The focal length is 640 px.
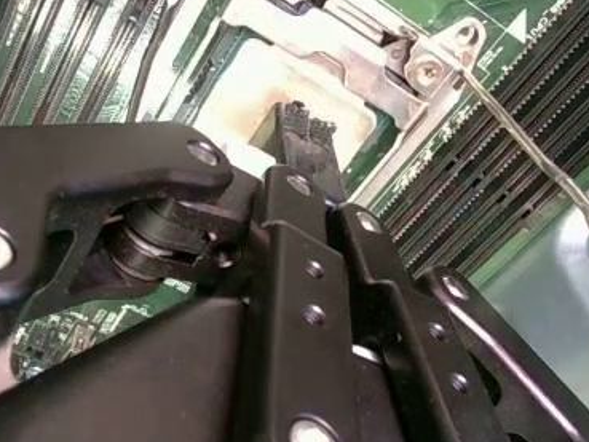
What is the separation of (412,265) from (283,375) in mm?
142

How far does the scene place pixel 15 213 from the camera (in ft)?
0.252

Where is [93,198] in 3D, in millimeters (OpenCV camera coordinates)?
(-30, -3, 93)

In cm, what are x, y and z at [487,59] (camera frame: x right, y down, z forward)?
(5.1, -4.3, 17.6)

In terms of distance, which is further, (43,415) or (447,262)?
(447,262)

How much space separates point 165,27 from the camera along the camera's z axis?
0.164m

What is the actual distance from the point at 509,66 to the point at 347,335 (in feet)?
0.381

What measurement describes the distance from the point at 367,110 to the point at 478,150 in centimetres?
3.8

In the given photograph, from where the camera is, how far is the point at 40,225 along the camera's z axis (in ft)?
0.256

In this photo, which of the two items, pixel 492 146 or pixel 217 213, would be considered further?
pixel 492 146

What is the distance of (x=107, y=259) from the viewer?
113mm

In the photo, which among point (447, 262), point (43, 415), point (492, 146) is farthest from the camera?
point (447, 262)

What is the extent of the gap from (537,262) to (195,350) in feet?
0.505

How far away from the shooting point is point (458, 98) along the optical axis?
18.1cm

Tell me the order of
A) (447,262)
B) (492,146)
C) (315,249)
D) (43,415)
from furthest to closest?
(447,262) → (492,146) → (315,249) → (43,415)

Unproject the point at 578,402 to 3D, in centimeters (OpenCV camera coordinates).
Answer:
(5.1, 3.3, 11.6)

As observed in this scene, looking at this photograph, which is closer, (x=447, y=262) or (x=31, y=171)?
(x=31, y=171)

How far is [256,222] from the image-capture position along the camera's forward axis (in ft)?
0.382

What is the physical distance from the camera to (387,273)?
0.119 metres

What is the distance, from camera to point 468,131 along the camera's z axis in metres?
0.186

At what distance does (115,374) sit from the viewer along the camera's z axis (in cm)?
7.0

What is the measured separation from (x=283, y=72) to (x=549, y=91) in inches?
2.91
